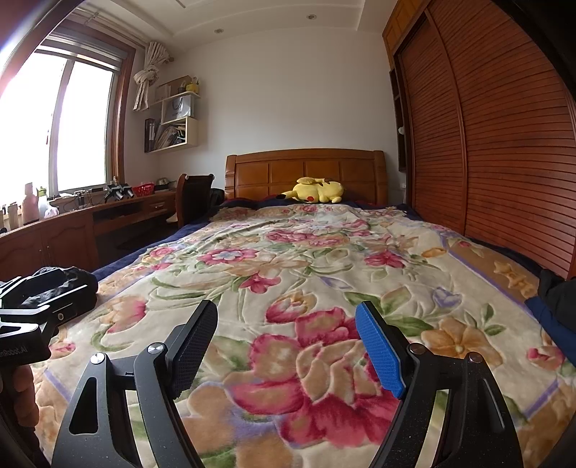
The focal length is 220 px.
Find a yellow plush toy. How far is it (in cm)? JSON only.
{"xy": [313, 190], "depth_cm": 161.7}
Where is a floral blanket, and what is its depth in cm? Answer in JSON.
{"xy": [287, 390], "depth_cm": 24.1}
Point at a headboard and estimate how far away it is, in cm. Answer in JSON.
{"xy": [255, 176], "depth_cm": 186.1}
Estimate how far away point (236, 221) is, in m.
1.400
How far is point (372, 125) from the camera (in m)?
1.681
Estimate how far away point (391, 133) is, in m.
1.673
